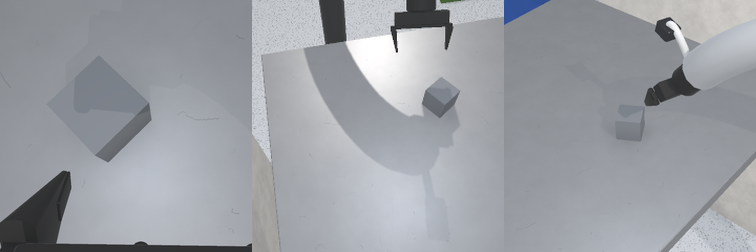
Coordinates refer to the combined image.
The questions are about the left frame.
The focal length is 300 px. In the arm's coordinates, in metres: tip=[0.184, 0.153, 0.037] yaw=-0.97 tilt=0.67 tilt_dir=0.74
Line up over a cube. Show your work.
Cube: at (102, 109)
Spot straight below the gripper: (168, 185)
Error right in the image ≈ -0.048 m
Error up in the image ≈ 0.052 m
Image right, in the arm's axes = (cos(yaw), sin(yaw)) = (cos(-0.97), sin(-0.97)) = (0.565, -0.825)
Image up, in the arm's axes = (-sin(yaw), cos(yaw)) = (0.825, 0.565)
Move = error right * image right + error up * image up = -0.048 * (0.565, -0.825) + 0.052 * (0.825, 0.565) = (0.016, 0.069) m
Goal = tip + move = (0.184, 0.153) + (0.016, 0.069) = (0.200, 0.222) m
Length of the move = sqrt(0.016^2 + 0.069^2) = 0.071 m
Lined up to begin with (within 0.02 m)? 0.071 >= 0.02, so no
